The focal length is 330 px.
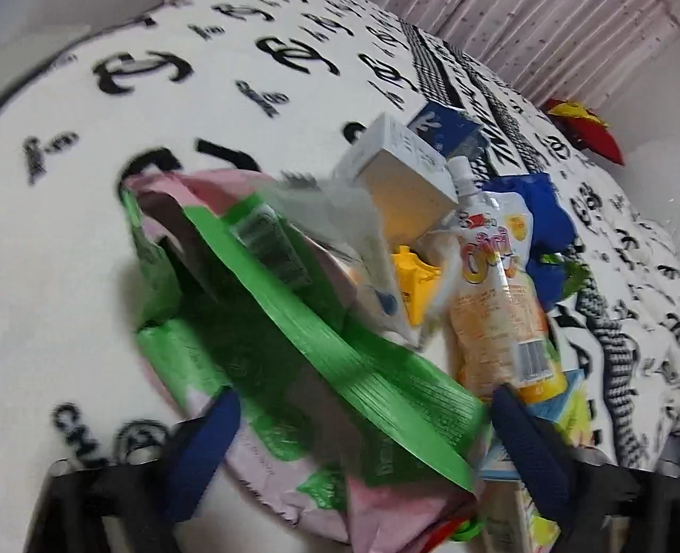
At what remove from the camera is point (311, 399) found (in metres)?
0.129

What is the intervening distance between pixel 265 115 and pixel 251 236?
194mm

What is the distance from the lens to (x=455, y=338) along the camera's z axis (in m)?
0.197

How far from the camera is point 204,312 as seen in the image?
12.1 cm

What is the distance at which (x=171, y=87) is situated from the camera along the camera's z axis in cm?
21.6

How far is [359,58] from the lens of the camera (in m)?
0.441

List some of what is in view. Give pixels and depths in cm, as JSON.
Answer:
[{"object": "green bag", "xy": [311, 339], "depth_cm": 8.8}]

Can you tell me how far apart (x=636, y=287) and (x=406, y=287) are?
0.781m

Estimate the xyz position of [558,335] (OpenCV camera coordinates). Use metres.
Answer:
(0.209, 0.053, 0.259)

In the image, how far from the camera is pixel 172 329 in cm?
11.2

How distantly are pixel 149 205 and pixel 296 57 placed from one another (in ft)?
1.134

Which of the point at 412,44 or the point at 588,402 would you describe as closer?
the point at 588,402

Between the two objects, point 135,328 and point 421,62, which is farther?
point 421,62

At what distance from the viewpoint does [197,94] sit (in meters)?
0.222

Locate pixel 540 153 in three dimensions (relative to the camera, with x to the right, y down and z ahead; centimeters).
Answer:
(48.7, -31.8, 65.6)

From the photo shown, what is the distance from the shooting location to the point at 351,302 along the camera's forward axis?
0.326 feet

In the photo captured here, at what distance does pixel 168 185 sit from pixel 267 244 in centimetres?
4.0

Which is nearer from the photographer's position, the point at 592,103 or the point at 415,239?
the point at 415,239
